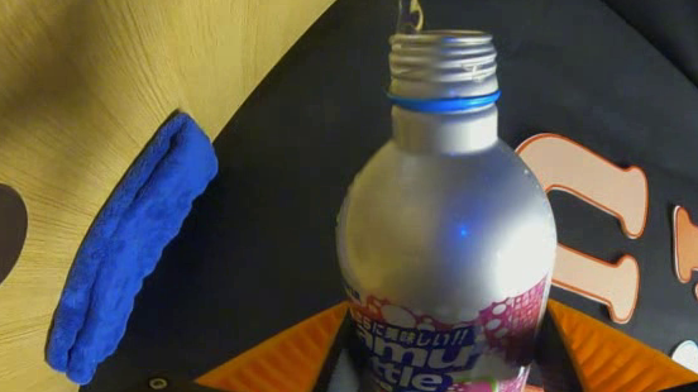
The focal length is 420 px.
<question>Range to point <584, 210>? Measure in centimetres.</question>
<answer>57.3</answer>
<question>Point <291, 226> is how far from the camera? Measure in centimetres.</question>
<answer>50.5</answer>
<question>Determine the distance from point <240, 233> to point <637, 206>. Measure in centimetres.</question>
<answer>65.4</answer>
